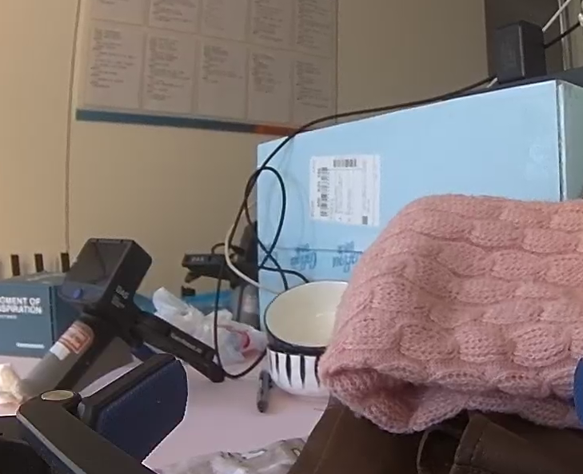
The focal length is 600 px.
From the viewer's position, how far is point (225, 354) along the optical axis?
2.387ft

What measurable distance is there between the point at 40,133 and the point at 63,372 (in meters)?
1.591

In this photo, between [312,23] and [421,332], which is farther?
[312,23]

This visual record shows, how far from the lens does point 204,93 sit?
2.278 m

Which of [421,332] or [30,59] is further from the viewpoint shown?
[30,59]

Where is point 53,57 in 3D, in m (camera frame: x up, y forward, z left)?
(0.613, 1.931, 0.856)

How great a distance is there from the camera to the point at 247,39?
7.767ft

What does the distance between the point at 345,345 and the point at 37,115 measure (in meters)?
1.926

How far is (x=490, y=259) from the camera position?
0.303 m

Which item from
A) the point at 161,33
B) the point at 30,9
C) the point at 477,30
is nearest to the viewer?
the point at 30,9

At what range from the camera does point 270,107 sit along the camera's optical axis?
8.022 ft

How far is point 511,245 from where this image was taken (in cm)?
30.7

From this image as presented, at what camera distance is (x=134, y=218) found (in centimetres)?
214.1

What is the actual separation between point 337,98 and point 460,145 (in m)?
2.184

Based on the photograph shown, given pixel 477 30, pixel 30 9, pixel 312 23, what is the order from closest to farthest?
1. pixel 30 9
2. pixel 312 23
3. pixel 477 30

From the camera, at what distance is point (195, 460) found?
0.394 metres

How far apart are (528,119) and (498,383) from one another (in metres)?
0.277

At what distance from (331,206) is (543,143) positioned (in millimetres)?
302

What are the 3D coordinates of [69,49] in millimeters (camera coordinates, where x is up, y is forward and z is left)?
(647, 1964, 809)

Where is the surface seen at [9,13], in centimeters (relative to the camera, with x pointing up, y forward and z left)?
(74.9, 182.4, 100.9)

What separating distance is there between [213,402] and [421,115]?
1.129 feet

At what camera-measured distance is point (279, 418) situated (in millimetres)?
520

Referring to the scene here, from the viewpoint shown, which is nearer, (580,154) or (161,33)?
(580,154)
